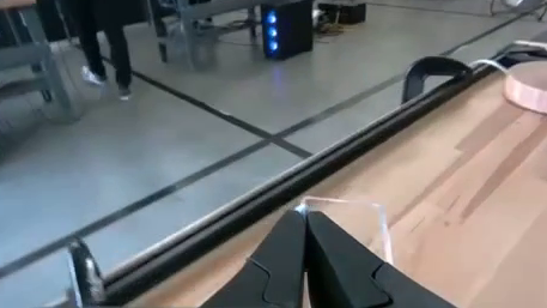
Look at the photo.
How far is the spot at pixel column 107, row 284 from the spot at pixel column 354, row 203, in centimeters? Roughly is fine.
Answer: About 24 centimetres
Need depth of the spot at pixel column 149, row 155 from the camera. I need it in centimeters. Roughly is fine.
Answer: About 238 centimetres
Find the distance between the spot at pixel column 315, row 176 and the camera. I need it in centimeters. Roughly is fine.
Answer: About 43 centimetres
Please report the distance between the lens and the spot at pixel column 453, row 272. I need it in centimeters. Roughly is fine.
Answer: About 30 centimetres
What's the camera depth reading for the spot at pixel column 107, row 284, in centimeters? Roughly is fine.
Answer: About 31 centimetres
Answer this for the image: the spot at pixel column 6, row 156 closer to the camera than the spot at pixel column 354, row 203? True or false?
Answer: False
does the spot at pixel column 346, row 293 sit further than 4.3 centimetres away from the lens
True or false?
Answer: True
